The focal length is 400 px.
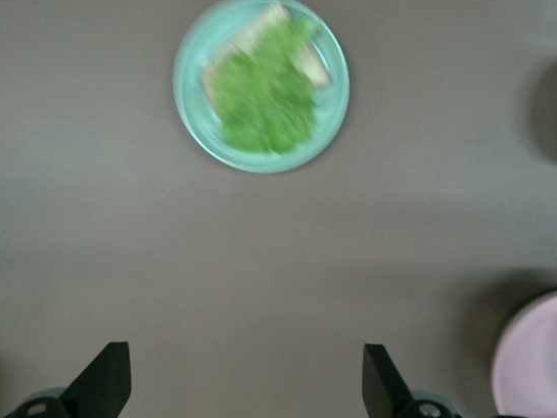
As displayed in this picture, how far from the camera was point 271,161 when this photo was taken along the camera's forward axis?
46.8 centimetres

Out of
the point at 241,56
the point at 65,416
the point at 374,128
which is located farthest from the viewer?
the point at 374,128

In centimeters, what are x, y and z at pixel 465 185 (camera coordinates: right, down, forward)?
(22.6, -2.8, 48.2)

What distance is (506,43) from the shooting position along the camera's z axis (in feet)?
1.54

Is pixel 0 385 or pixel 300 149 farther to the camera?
pixel 0 385

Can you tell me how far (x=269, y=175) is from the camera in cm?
48.3

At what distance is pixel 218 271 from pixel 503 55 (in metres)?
0.43

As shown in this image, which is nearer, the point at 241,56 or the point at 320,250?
the point at 241,56

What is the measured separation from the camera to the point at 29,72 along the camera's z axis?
0.48 metres

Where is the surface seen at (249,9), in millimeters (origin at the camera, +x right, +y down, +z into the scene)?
(-33, -226, 452)

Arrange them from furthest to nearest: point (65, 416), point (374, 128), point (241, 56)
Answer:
point (374, 128) > point (241, 56) > point (65, 416)

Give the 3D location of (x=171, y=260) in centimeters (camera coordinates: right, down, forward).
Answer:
(-13.4, 6.4, 49.0)

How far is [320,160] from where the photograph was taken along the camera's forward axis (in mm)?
482

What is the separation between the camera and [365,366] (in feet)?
0.48

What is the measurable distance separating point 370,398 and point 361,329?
1.229ft

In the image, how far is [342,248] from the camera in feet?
1.60

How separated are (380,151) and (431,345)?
25.1cm

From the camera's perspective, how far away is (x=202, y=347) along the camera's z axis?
0.50 meters

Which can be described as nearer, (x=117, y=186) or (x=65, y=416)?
(x=65, y=416)

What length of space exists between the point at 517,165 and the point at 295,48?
29.9 cm

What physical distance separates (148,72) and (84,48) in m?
0.08

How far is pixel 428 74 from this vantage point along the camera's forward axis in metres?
0.47

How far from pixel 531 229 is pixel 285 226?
0.30 m
